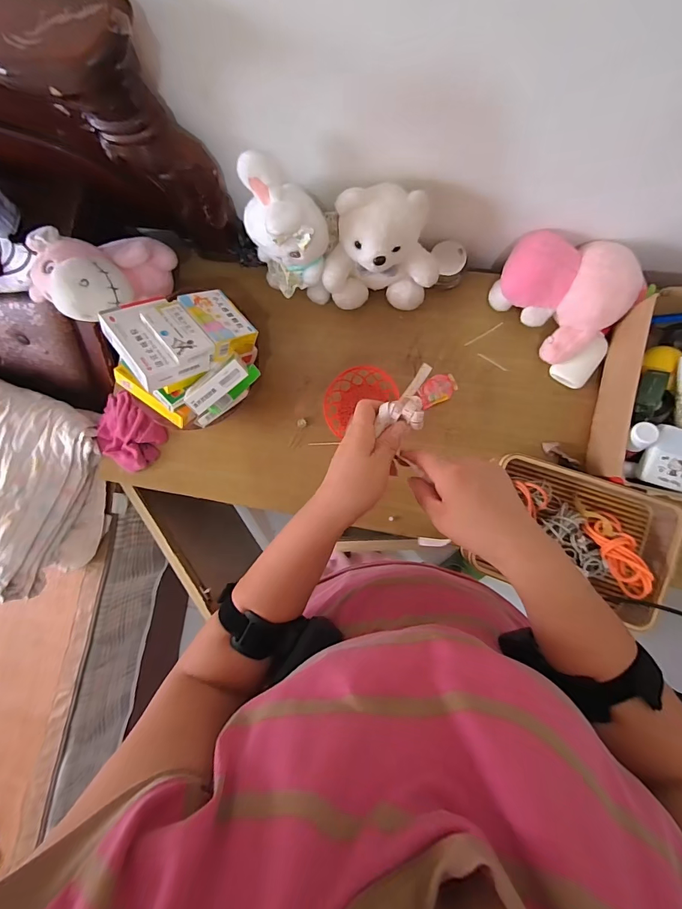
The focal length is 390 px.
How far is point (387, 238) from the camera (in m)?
0.586
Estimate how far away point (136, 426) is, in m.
0.755
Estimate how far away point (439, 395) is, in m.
0.710
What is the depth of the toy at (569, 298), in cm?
64.4
